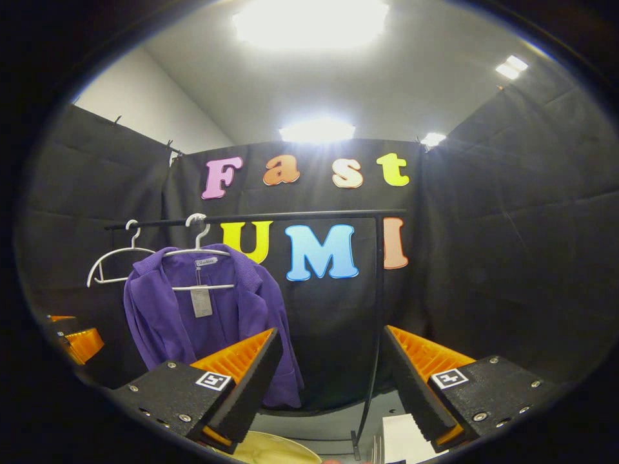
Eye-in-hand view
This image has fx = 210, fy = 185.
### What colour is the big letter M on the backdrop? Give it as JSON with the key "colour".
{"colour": "light blue"}

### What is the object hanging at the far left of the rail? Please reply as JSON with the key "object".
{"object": "empty clothes hanger"}

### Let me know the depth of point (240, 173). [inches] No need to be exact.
Approximately 49 inches

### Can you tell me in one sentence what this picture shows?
A fisheye view past two black and orange gripper fingers shows a purple jacket hanging on a black rail, with colourful letters spelling "Fast UMI" on a black curtain behind it.

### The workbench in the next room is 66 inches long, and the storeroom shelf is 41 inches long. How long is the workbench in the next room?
66 inches

